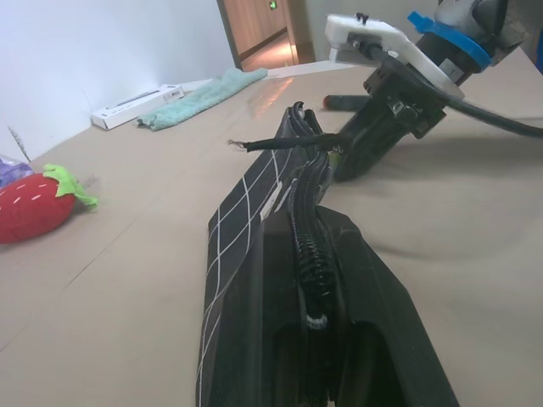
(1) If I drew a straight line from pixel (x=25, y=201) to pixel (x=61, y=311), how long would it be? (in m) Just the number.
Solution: 0.148
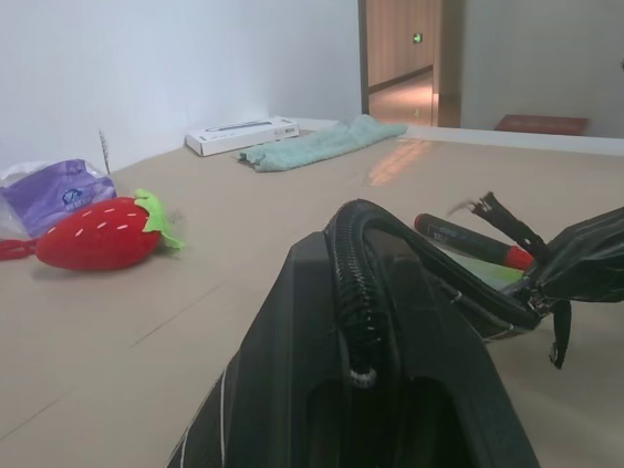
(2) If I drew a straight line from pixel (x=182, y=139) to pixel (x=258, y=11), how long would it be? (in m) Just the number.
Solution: 0.313
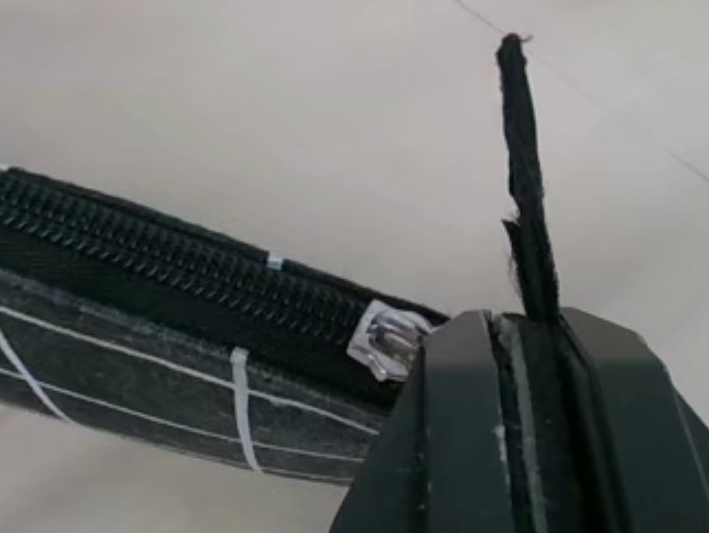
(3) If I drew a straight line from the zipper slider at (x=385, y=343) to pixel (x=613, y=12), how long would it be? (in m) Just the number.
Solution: 0.258
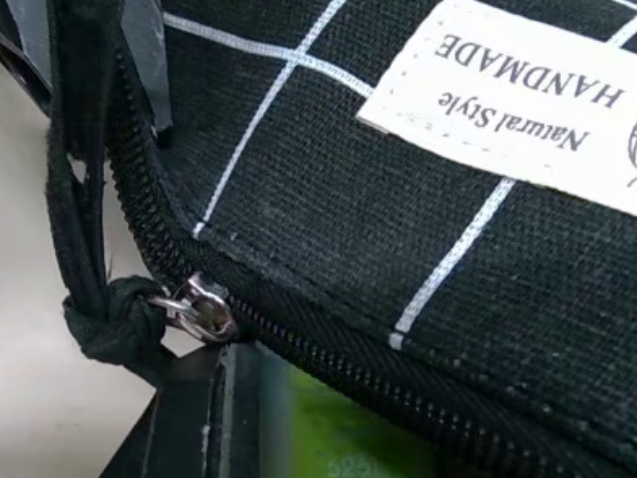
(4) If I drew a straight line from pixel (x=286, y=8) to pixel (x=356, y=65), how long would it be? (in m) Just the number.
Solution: 0.018
